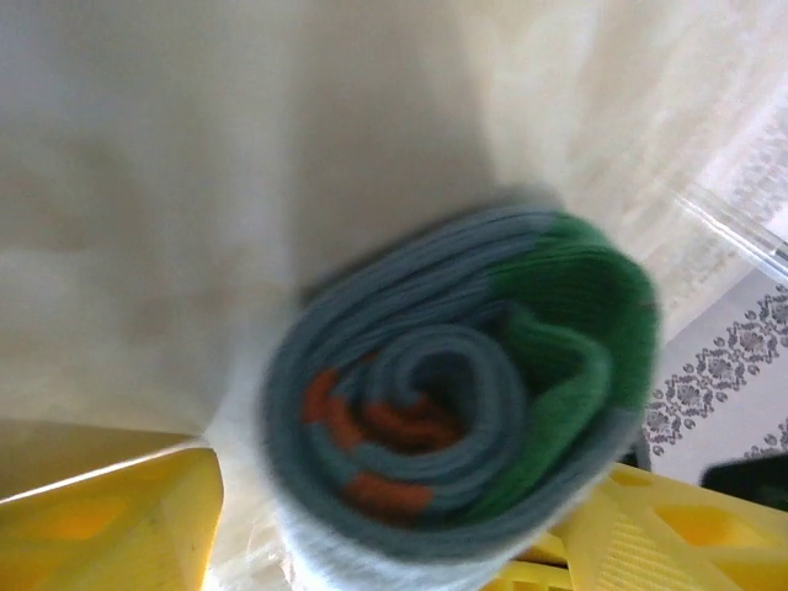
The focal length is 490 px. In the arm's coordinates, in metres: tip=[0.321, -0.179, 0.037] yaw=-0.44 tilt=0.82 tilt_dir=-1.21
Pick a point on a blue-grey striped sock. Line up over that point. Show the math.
Blue-grey striped sock: pixel (456, 394)
Going straight down, the gripper lands at: (322, 385)
Error right in the picture ~ 0.014 m
Error up in the picture ~ 0.019 m
Picture right, in the arm's axes = (cos(yaw), sin(yaw)) = (cos(-0.44), sin(-0.44)) = (0.905, -0.426)
Picture up, in the arm's axes = (-sin(yaw), cos(yaw)) = (0.426, 0.905)
Move = error right * picture right + error up * picture up = 0.014 * (0.905, -0.426) + 0.019 * (0.426, 0.905) = (0.021, 0.011) m
Goal = tip + move = (0.321, -0.179) + (0.021, 0.011) = (0.342, -0.168) m
Length of the move = sqrt(0.021**2 + 0.011**2) = 0.024 m
Lined up before the move (within 0.02 m)? 0.024 >= 0.02, so no
